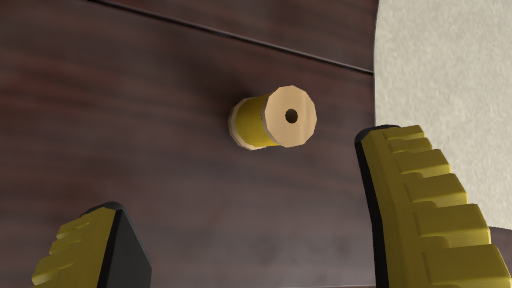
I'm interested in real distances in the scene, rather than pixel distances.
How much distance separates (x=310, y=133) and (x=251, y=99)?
4.2 cm

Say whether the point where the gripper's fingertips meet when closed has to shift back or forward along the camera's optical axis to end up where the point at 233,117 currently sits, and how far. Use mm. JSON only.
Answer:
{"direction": "forward", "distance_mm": 112}

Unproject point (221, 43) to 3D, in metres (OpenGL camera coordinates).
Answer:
(-0.020, 0.059, -0.254)

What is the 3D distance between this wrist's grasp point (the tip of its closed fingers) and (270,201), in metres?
0.127

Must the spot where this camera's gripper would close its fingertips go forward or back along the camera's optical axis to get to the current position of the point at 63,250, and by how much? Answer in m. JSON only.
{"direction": "back", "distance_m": 0.022}

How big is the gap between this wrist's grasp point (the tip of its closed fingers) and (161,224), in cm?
10.7

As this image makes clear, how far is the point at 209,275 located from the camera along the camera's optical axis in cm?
24.4

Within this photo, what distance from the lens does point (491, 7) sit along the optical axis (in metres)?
0.378

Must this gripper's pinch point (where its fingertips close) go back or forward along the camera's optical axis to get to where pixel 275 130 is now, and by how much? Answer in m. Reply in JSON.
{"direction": "forward", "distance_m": 0.079}

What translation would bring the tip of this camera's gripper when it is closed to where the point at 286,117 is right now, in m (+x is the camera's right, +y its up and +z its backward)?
(0.019, 0.035, -0.095)

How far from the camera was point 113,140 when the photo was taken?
22.3 cm

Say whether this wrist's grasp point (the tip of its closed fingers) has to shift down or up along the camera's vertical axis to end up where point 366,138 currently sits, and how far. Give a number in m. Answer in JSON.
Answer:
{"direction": "up", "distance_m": 0.023}

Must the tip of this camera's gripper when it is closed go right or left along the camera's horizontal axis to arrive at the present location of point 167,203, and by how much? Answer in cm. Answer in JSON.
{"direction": "left", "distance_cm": 4.5}

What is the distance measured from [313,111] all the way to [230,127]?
0.168ft

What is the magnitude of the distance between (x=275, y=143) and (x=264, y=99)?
0.024 metres

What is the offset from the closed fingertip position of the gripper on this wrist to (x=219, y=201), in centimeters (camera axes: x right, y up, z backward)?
(-1.8, -1.2, -11.0)

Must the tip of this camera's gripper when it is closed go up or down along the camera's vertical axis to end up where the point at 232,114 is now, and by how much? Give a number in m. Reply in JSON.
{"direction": "up", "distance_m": 0.038}

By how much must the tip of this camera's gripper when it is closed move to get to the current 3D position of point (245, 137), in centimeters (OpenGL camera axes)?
(-0.3, 2.5, -10.6)

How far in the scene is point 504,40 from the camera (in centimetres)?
38.6

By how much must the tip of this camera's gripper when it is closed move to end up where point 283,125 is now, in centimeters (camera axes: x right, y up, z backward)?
(1.7, 3.1, -8.1)
